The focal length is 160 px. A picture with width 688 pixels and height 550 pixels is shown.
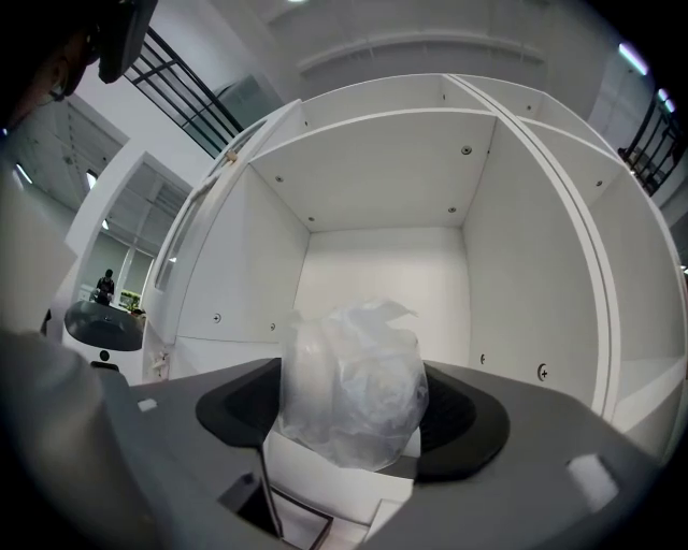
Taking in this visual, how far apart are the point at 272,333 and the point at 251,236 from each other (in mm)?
203

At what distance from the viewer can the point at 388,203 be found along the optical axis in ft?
0.998

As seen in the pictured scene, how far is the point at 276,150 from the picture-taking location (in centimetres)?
21.8

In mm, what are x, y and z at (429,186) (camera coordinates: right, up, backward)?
(148, 155, -244)

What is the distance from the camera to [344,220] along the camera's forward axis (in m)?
0.379

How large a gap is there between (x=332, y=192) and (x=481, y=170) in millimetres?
265

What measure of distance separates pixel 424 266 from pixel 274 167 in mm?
350

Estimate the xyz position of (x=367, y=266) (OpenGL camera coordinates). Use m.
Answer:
(0.050, 0.018, -0.360)

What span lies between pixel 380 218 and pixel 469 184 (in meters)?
0.191

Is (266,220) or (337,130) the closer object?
(337,130)

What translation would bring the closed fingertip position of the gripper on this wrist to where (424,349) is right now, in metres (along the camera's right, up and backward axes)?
(0.153, -0.085, -0.160)

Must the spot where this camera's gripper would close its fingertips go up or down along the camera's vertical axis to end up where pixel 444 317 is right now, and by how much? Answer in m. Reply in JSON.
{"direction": "down", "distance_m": 0.027}

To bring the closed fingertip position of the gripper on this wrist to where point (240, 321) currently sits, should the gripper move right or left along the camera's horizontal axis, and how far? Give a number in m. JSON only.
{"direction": "left", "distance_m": 0.174}

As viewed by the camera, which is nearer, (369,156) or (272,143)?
(369,156)

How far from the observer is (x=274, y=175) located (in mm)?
269

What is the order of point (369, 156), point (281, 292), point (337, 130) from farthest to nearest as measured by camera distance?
point (281, 292) > point (369, 156) > point (337, 130)

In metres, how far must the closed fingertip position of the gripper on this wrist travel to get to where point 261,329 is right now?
0.249

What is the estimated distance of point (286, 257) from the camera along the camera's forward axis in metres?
0.364

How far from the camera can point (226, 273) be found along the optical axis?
0.225 m

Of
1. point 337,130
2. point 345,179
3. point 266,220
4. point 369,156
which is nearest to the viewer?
point 337,130

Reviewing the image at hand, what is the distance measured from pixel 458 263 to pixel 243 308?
0.422m

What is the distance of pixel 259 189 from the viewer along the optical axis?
0.274 m

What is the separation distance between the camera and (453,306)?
273 mm

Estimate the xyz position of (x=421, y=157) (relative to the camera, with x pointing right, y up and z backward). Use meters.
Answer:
(0.116, 0.177, -0.199)

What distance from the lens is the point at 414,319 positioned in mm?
291

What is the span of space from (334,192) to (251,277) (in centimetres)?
22.7

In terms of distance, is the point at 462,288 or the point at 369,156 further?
the point at 462,288
